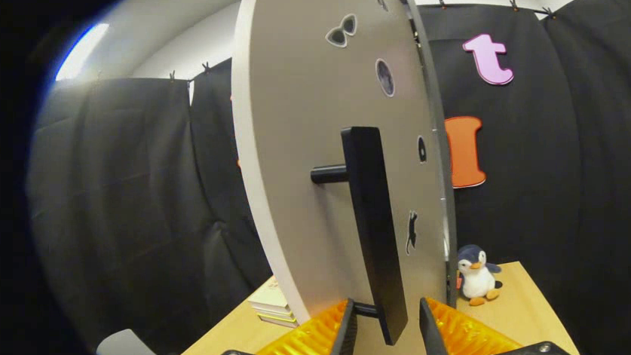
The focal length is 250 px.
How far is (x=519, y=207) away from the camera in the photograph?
67.0cm

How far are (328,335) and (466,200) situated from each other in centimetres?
85.6

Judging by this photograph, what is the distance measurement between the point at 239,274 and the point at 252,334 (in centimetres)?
60.3

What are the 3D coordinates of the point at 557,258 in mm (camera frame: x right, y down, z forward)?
(951, 364, 580)

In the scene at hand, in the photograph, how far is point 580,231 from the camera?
52.5cm

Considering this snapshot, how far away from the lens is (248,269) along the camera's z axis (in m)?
1.20

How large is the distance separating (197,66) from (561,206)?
2.00 m

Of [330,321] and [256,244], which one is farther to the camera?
[256,244]

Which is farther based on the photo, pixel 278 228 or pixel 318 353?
pixel 278 228

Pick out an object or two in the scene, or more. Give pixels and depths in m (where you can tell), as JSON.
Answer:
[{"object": "light wooden worktop", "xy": [533, 318], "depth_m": 0.343}, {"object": "small toy penguin", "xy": [477, 275], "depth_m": 0.535}, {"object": "long dark bar handle", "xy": [375, 227]}]

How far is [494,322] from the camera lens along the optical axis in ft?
1.34

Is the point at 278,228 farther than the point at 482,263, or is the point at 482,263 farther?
the point at 482,263

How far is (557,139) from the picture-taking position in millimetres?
569

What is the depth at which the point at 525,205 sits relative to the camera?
25.84 inches

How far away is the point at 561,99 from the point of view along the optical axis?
1.753 ft

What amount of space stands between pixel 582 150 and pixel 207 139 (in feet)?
5.54

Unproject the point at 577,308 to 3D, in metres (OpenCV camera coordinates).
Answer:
(1.118, 0.673, 0.452)

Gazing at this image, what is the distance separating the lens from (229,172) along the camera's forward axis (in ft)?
3.80
